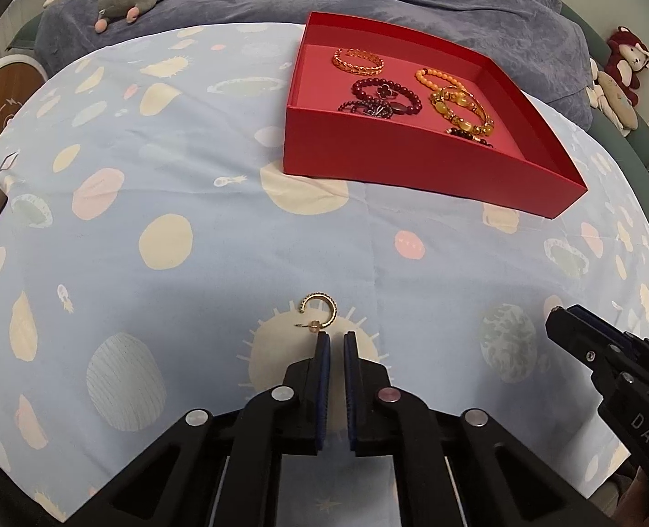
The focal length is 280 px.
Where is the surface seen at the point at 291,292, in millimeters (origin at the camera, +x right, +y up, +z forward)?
(-16, -14, 135)

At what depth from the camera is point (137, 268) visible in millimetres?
128

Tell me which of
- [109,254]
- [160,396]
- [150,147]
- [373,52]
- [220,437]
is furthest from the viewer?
[373,52]

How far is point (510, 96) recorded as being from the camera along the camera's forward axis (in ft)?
0.753

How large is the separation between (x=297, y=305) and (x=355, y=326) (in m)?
0.029

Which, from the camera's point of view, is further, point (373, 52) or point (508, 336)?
point (373, 52)

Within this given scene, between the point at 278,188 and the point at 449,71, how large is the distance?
0.311 m

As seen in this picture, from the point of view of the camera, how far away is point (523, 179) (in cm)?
15.3

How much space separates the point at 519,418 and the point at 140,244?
0.793 feet

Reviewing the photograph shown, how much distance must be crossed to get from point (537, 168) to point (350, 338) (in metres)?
0.165

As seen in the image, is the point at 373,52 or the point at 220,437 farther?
the point at 373,52

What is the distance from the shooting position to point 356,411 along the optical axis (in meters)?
0.074

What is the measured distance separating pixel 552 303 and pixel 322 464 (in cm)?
18.7

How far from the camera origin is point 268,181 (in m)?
0.160

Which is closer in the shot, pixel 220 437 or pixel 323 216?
pixel 220 437

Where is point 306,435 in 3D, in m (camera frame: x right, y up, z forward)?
(-0.005, -0.046, 0.065)

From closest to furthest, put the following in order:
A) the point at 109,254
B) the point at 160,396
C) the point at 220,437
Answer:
the point at 220,437 → the point at 160,396 → the point at 109,254

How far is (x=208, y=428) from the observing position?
0.210 feet

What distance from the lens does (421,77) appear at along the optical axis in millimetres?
252

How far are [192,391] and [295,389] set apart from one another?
0.060 meters

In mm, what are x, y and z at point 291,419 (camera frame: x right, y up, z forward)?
(-10, -45, 71)

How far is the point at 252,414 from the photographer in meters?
0.069

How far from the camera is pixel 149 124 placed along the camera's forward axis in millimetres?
174
